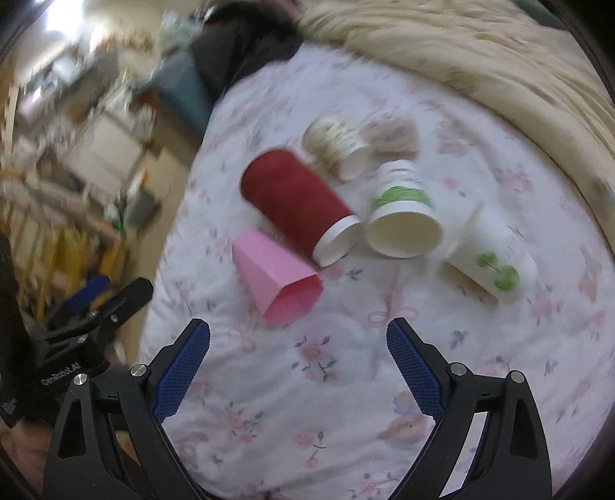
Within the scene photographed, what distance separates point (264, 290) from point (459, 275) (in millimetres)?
188

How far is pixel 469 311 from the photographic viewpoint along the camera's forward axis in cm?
17.7

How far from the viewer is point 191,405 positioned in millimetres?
234

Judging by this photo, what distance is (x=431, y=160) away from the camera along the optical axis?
0.260m

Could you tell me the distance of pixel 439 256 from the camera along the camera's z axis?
208mm

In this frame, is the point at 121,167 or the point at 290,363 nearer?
the point at 290,363

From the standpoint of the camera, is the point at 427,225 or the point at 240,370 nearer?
the point at 427,225

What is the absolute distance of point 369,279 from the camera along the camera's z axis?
0.766 ft

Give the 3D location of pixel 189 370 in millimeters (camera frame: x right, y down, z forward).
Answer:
(-48, 50, 87)

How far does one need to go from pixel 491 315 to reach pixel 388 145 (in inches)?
8.95

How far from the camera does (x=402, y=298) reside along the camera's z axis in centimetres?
21.1

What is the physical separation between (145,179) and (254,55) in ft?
5.261

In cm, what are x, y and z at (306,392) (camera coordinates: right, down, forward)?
(0.8, 13.7, 20.8)

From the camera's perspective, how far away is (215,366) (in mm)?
248

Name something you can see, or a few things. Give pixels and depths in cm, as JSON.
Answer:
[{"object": "red cup", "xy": [296, 203], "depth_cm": 22.7}, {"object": "flowered sheet", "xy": [315, 400], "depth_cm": 20.1}, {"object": "green-banded cup", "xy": [402, 215], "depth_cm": 17.8}, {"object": "pink cup", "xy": [275, 278], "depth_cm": 20.2}]

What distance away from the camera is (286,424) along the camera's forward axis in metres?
0.196

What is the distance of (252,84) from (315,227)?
51.4cm

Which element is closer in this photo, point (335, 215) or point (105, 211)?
point (335, 215)
